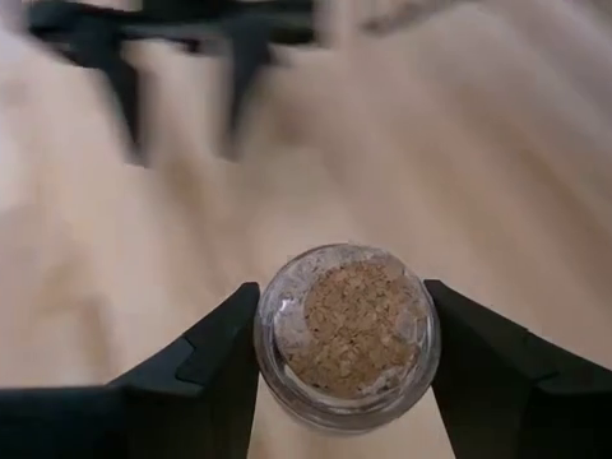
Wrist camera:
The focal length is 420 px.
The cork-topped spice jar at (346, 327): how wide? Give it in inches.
About 1.4 inches
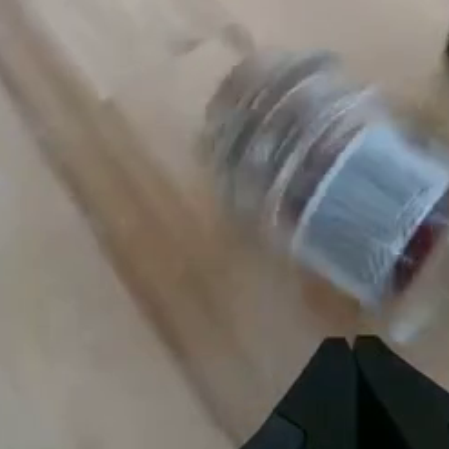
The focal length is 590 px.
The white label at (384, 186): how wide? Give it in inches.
About 0.7 inches
